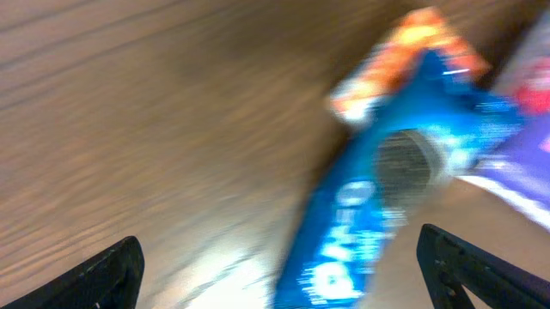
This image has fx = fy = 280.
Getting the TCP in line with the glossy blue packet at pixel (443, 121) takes 9 cm right and 3 cm up.
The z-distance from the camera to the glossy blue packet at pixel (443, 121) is 15 cm.
